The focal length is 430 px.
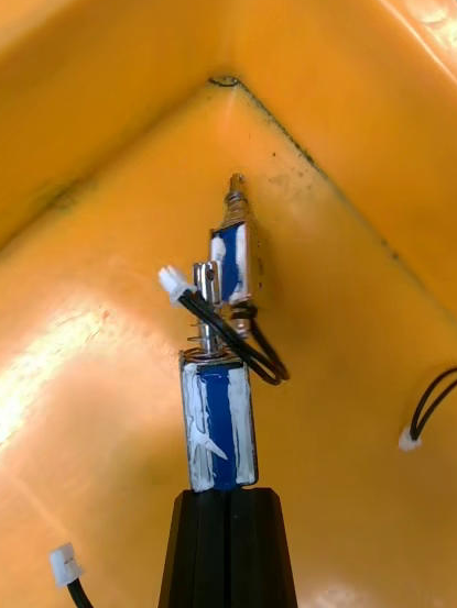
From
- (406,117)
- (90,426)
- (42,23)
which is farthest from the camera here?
(90,426)

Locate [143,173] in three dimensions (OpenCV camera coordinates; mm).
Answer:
(-31, -48, 157)

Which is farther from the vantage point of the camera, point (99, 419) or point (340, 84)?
point (99, 419)

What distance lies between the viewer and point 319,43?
12.1cm

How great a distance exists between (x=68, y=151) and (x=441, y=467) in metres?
0.167

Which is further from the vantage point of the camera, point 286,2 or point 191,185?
point 191,185

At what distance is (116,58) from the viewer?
0.380 feet

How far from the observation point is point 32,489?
0.143 m

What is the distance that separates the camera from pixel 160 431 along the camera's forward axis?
0.487ft

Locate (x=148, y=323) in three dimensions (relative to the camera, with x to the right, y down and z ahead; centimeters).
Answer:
(-2.8, 0.7, 15.2)

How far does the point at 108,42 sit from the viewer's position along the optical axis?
4.28 inches

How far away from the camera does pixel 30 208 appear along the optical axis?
0.142m

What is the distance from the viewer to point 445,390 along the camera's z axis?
158 mm

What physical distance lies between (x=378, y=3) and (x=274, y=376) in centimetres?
11.4

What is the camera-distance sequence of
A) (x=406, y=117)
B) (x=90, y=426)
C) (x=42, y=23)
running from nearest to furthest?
(x=42, y=23)
(x=406, y=117)
(x=90, y=426)

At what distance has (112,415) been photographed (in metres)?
0.148

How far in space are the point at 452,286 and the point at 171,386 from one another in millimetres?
105

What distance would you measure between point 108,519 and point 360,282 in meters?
0.121

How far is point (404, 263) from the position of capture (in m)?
0.162

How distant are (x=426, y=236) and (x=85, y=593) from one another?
0.535ft

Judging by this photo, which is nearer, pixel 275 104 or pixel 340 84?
pixel 340 84

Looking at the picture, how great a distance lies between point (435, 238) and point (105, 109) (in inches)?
4.43

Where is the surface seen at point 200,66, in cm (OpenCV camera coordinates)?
(-1.0, -8.3, 14.9)
